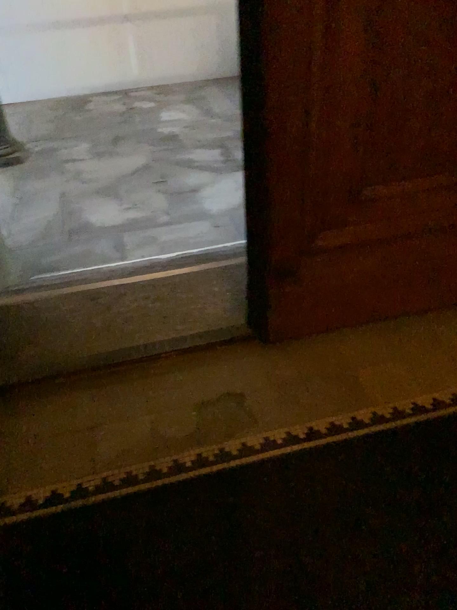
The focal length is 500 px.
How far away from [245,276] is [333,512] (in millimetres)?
1068

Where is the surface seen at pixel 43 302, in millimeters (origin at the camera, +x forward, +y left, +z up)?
(2455, 899, -20)

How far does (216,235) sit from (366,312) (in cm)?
242

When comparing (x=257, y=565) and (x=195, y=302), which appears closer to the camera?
(x=257, y=565)

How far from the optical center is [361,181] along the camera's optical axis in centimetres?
180

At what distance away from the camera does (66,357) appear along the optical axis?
82.3 inches

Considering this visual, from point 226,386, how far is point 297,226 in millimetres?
666

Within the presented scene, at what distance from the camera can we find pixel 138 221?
480cm

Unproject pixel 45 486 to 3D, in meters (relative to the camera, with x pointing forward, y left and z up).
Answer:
(1.63, 0.59, -0.61)

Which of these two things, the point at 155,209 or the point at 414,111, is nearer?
the point at 414,111

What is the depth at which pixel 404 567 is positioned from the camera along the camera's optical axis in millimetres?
1362

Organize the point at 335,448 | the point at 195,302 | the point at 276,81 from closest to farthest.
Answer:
the point at 276,81, the point at 335,448, the point at 195,302

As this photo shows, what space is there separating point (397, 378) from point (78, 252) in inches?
123

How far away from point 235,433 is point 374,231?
3.01 feet

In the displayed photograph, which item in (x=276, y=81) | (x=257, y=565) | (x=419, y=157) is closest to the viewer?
(x=257, y=565)

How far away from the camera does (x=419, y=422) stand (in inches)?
69.4

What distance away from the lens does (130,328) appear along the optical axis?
222 cm

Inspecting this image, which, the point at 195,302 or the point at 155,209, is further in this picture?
the point at 155,209

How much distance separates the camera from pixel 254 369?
202 cm

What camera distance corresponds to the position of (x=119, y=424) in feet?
5.99

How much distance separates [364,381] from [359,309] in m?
0.33

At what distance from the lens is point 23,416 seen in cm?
188

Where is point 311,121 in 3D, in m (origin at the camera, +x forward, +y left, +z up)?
(1.62, -0.27, 0.57)
